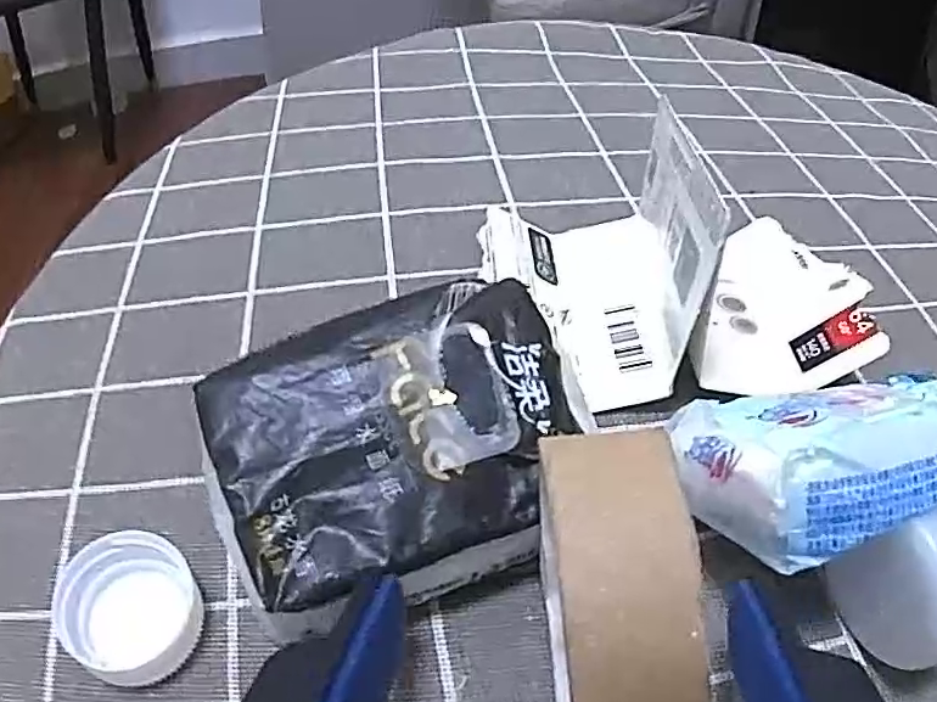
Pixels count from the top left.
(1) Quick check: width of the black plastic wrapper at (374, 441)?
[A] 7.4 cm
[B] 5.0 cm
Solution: A
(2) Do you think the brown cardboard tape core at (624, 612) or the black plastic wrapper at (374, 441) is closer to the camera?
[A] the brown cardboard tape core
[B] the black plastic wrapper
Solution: A
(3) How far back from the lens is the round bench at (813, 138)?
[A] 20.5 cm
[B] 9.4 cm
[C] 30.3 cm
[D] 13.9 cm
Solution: C
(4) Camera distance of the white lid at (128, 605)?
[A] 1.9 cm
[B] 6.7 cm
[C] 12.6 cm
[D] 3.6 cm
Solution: C
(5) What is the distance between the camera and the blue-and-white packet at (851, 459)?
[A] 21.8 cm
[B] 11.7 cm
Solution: B
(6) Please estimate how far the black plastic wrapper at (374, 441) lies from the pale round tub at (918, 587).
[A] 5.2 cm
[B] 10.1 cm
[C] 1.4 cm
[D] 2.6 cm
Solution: B
